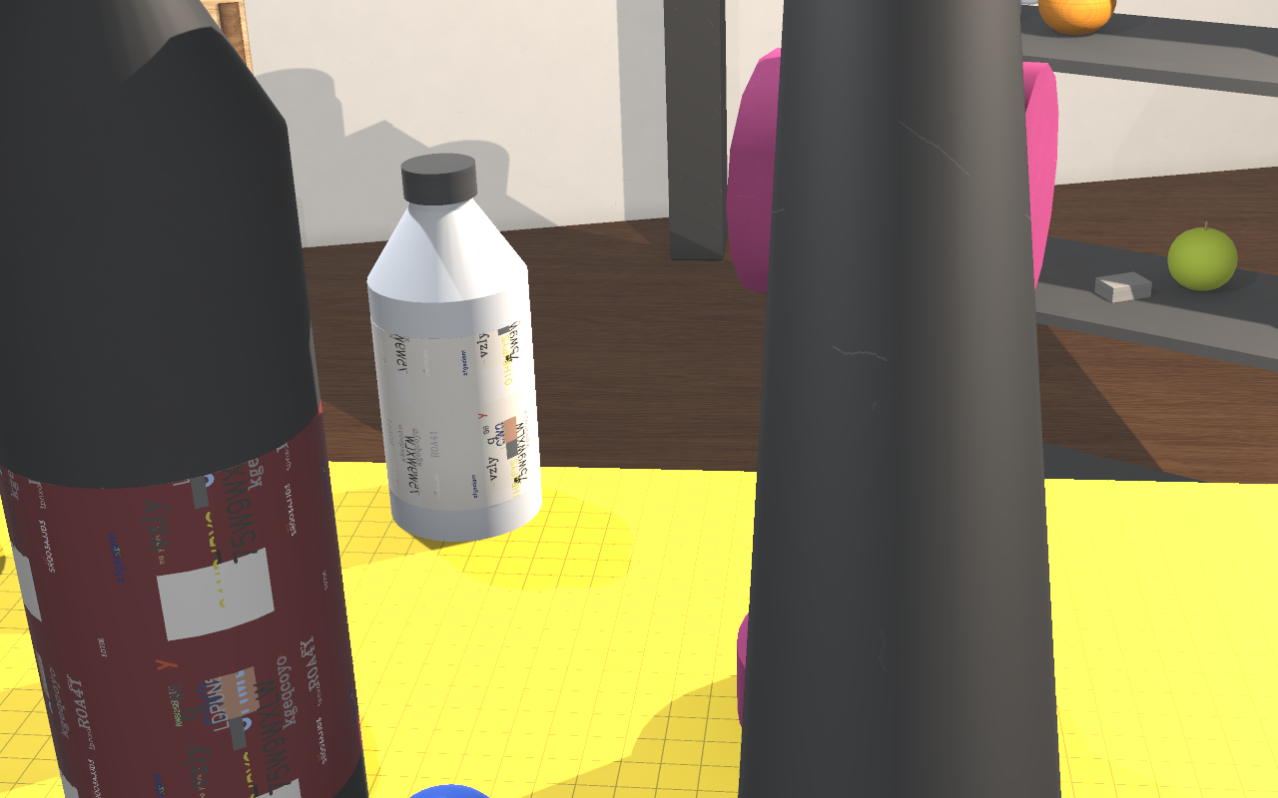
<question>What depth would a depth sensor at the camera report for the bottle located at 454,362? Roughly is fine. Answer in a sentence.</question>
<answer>The depth is 26 in.</answer>
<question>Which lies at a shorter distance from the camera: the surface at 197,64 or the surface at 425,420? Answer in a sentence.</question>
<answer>The surface at 197,64 sits closer.</answer>
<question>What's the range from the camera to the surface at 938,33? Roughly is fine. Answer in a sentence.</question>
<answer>It's about 15 in away.</answer>
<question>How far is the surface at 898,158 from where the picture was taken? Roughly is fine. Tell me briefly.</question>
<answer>Estimated at 14 in.</answer>
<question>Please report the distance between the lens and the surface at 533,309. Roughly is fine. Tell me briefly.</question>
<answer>Depth: 136 in.</answer>
